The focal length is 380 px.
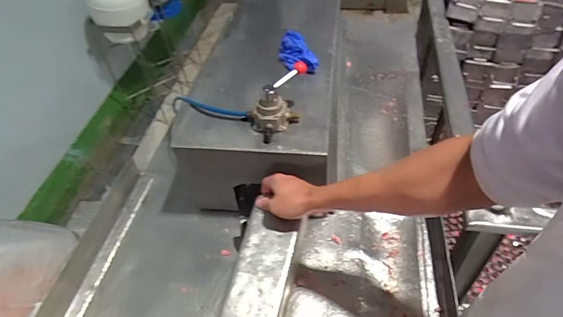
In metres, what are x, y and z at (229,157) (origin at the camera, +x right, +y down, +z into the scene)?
(-0.099, -0.001, 0.748)

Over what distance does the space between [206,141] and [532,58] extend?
4.433 feet

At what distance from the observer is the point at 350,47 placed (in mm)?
1357

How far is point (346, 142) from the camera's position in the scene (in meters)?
1.013

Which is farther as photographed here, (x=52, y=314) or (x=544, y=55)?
(x=544, y=55)

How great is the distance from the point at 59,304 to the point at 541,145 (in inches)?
32.08

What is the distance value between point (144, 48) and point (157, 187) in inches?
70.37

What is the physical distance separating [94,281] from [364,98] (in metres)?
0.836

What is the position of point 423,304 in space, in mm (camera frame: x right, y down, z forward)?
(272, 280, 708)

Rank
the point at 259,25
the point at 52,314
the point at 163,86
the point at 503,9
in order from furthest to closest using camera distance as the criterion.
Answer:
the point at 163,86 → the point at 503,9 → the point at 259,25 → the point at 52,314

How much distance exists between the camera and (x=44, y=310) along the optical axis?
71.3cm

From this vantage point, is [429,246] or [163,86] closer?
[429,246]

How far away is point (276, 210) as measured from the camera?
625 millimetres

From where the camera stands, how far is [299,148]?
720 millimetres

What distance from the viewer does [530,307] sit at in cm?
42.2

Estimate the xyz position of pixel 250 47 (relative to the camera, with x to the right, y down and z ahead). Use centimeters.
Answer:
(-8.2, -30.3, 105.4)

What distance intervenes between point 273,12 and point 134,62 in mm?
1665

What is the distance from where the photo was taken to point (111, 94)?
236.8 centimetres

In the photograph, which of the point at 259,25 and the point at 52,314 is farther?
the point at 259,25

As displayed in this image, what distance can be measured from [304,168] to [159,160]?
0.517 meters

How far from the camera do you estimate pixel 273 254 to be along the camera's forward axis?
627mm

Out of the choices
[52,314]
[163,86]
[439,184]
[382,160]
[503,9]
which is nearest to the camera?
[439,184]

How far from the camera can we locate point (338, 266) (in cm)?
77.2
